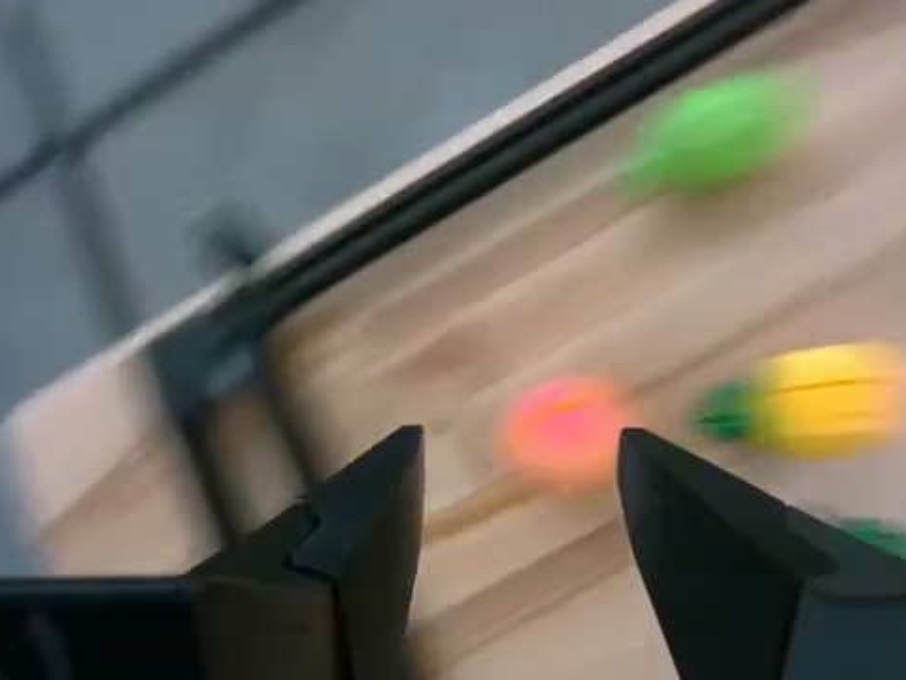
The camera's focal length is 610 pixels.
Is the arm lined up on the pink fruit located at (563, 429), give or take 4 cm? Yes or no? no
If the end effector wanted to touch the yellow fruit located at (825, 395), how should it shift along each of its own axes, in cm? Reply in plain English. The fingertips will meet the yellow fruit located at (825, 395) after a gripper-frame move of 13.5 cm right, 4.8 cm down and 13.0 cm forward.
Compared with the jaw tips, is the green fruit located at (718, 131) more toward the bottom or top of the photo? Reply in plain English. The green fruit located at (718, 131) is nearer the top of the photo than the jaw tips.
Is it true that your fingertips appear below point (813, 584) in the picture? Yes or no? No.
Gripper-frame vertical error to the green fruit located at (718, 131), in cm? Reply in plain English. The gripper's vertical error to the green fruit located at (718, 131), expressed in its own frame, is 5.2 cm up.
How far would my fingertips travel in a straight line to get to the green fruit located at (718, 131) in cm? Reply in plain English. The green fruit located at (718, 131) sits 22.5 cm from the gripper's fingertips.
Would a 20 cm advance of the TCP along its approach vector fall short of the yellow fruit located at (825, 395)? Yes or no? no
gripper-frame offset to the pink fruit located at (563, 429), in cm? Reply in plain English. The hand-frame displacement from the fingertips to the pink fruit located at (563, 429) is 3.5 cm right, 8.2 cm down and 16.5 cm forward.
